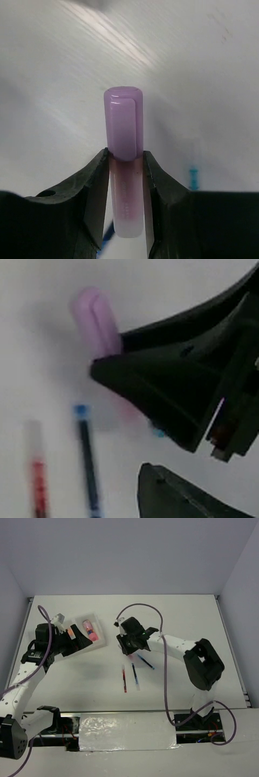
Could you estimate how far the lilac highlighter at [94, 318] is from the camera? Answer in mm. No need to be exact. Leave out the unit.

326

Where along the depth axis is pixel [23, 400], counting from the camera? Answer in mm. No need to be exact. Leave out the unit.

368

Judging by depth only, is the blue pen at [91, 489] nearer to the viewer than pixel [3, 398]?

no

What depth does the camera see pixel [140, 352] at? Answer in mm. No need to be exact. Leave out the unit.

312

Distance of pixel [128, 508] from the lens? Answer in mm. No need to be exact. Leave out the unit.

461

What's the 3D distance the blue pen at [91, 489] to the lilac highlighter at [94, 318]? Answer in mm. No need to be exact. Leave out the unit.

156

